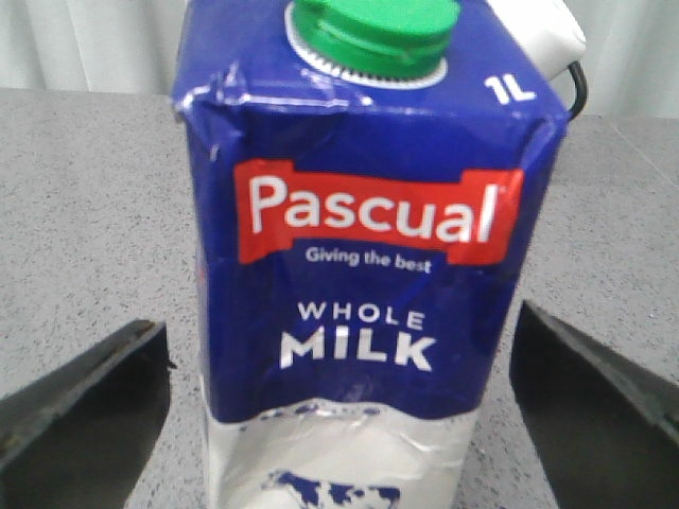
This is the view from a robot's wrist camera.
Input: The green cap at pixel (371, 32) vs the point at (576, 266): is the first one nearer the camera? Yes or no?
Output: yes
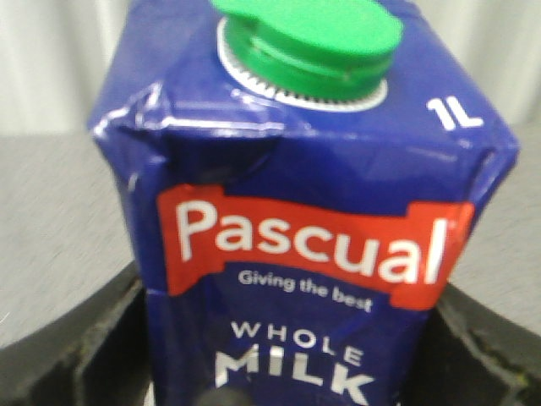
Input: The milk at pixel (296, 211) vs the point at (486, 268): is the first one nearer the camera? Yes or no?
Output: yes
